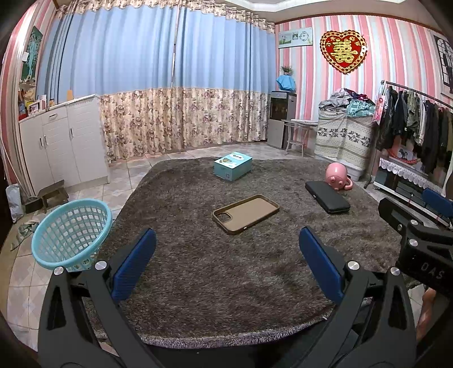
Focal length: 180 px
> How is the pink pig-shaped cup positioned relative to the camera? Give its x, y, z in inches, where the axes are x right, y down, z forward.
[13.5, -0.4, 18.2]
